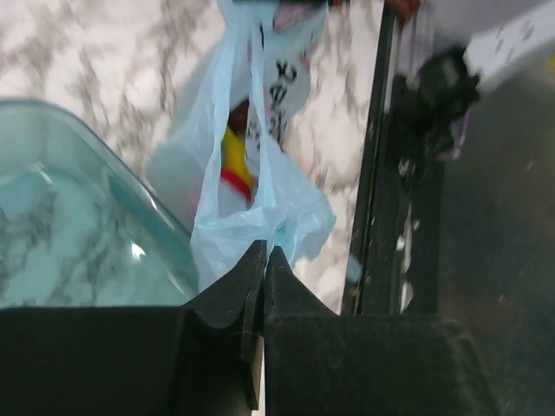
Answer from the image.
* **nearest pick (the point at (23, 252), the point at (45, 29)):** point at (23, 252)
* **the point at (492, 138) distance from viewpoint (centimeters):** 64
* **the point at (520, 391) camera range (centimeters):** 50
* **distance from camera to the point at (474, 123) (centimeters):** 64
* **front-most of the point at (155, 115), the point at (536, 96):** point at (155, 115)
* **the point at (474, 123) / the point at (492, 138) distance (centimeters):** 4
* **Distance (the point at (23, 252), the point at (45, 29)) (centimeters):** 30
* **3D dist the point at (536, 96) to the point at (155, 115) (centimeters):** 77
